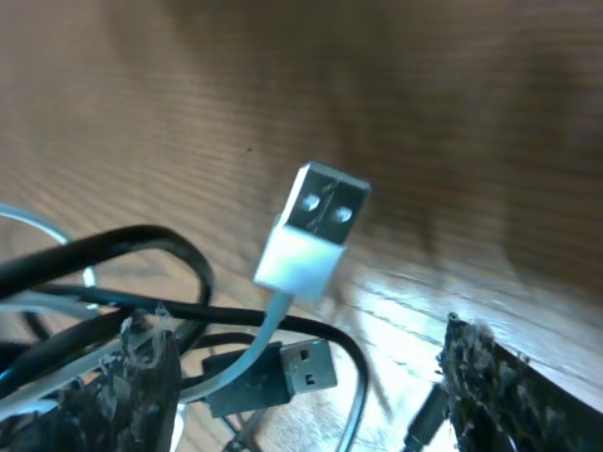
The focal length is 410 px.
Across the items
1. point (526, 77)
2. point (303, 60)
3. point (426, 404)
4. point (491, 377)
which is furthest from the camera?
point (303, 60)

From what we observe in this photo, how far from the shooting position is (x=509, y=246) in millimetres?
119

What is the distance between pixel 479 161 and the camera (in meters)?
0.123

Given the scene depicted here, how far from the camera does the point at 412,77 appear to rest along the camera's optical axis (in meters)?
0.133

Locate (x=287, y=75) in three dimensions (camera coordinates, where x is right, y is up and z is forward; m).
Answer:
(-0.006, 0.060, 0.163)

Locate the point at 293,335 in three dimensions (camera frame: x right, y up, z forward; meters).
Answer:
(-0.003, -0.044, 0.164)

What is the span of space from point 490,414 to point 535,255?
6.1 centimetres

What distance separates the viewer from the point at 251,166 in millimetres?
176

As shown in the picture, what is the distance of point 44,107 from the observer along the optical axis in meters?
0.283

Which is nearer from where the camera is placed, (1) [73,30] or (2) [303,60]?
(2) [303,60]

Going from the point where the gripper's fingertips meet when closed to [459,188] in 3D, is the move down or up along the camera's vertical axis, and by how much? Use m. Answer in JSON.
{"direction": "up", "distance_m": 0.046}

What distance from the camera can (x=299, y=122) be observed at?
0.525ft

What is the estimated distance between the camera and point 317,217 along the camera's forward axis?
0.086 meters

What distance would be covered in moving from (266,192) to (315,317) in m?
0.055

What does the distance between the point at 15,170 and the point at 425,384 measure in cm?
33.5

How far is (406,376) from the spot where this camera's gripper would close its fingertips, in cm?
6.1

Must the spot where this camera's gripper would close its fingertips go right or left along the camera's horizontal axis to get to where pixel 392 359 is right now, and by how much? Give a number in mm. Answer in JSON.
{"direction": "right", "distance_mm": 32}

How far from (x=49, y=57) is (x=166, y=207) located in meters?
0.162

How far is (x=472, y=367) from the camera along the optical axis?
7.7 cm

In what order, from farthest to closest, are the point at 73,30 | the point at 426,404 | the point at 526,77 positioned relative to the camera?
1. the point at 73,30
2. the point at 426,404
3. the point at 526,77

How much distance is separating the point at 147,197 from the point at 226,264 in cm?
6.7

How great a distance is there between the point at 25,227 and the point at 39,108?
9.2cm

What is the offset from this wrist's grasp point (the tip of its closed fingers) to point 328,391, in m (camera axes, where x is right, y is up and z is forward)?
(0.011, -0.030, 0.064)

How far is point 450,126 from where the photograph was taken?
127 millimetres

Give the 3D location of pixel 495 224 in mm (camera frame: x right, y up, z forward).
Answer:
(58, 1, 121)

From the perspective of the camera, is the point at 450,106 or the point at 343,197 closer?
the point at 343,197

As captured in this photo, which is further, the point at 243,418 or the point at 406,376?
the point at 243,418
